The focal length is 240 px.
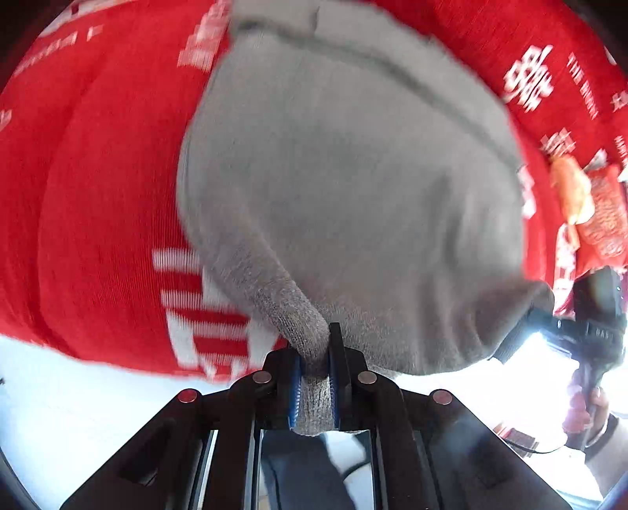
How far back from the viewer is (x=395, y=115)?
0.14 m

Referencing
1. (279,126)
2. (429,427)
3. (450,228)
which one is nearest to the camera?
(429,427)

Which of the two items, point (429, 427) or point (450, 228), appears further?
point (450, 228)

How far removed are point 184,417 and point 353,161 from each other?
0.15 metres

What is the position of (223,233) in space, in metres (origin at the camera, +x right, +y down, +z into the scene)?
(-0.047, -0.017, 0.116)

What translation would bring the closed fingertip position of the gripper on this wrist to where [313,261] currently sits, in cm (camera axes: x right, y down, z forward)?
(-0.1, -3.8, 0.7)

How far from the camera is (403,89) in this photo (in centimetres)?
14.2

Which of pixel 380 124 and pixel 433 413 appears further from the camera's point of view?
pixel 380 124

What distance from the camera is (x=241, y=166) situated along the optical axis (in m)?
0.12

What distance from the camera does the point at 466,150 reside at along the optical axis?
6.57 inches

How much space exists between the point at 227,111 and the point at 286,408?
0.15 meters

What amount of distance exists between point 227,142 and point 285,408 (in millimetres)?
133

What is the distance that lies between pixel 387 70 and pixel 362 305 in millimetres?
180

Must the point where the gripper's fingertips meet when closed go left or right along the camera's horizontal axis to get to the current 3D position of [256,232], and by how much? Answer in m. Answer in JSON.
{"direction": "left", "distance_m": 0.030}

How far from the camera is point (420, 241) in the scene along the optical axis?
160mm

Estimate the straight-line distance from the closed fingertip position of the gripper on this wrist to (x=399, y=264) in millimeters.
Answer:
72

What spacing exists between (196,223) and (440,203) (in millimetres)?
166

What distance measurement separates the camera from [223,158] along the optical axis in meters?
0.12

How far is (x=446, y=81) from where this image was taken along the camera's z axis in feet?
0.50

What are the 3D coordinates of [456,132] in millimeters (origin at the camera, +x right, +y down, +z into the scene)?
(123, -119, 161)

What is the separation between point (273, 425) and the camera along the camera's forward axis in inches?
2.50

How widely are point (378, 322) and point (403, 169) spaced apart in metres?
0.10

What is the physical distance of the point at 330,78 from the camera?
0.12 meters

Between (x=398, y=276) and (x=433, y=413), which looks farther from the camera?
(x=398, y=276)

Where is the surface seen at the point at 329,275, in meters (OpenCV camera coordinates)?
(0.008, 0.005, 0.141)

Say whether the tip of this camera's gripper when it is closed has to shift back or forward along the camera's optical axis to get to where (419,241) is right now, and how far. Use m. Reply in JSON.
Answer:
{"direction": "forward", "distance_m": 0.029}

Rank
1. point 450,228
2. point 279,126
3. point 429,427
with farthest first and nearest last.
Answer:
point 450,228 > point 279,126 > point 429,427
